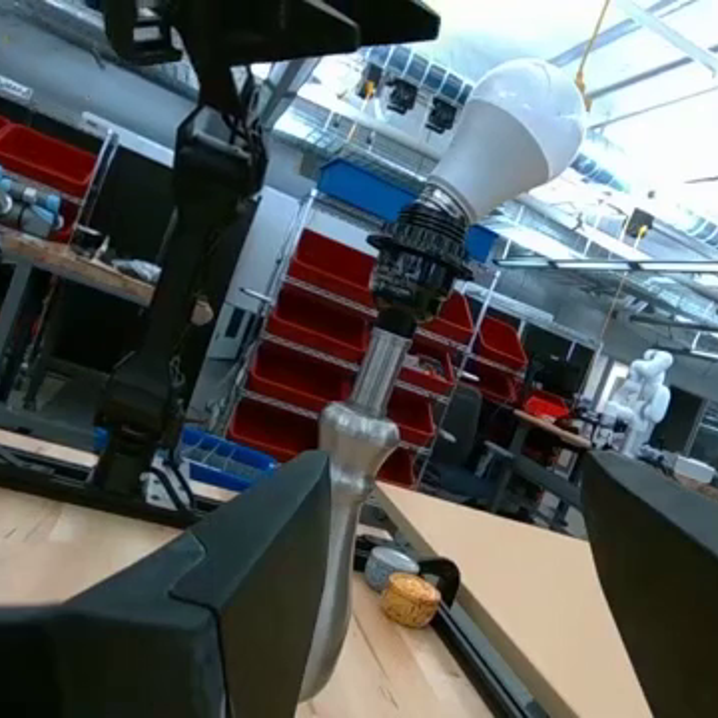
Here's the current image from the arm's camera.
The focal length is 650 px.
**Question:** Looking at a transparency of this image from the side where it reads correctly, is the lightbulb at (513, 122) to the left or right?
**Answer:** Right

**Question:** Would the lightbulb at (513, 122) survive a crop that discards everything to the left of the gripper?
**Answer:** Yes

